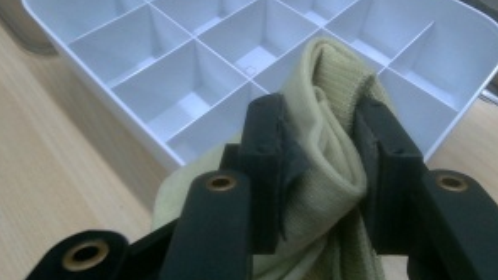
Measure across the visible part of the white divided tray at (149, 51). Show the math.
Actual size ≈ 31.2 cm
Edge pixels: (53, 42), (495, 22)
Size in pixels = √((495 - 53)² + (42 - 22)²) = 442 px
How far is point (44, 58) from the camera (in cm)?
33.9
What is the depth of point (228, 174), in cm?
7.0
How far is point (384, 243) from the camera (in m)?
0.076
